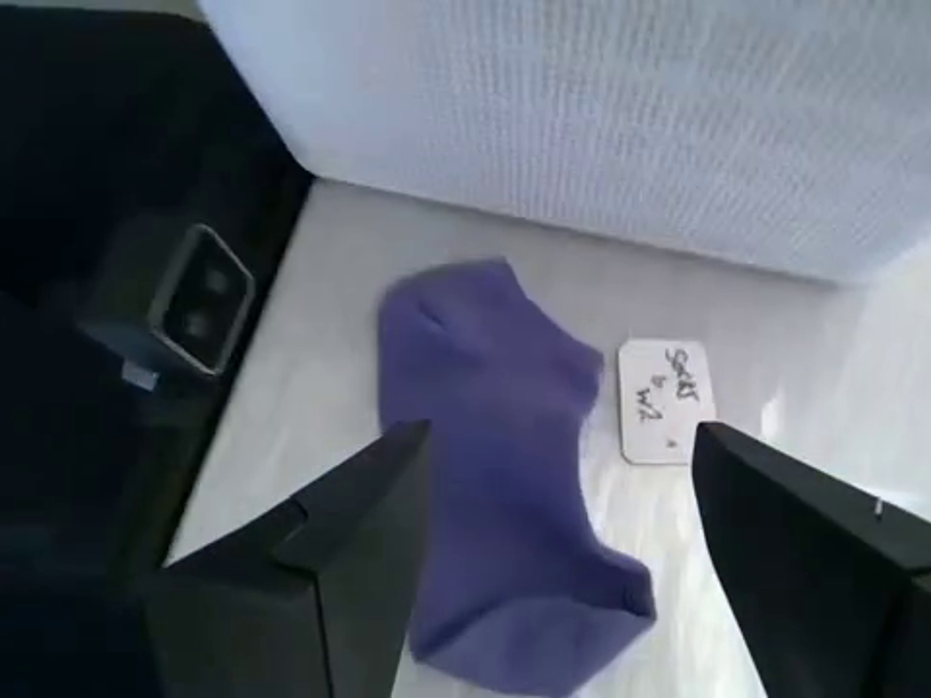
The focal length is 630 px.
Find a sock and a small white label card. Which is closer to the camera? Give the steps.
Sock: at (501, 485), depth ≈ 21.8 cm
Small white label card: at (664, 400), depth ≈ 24.7 cm
Compare the depths: 21.8 < 24.7
Closer: sock
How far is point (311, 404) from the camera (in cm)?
24.6
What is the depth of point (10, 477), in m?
0.231
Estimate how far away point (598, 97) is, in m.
0.189
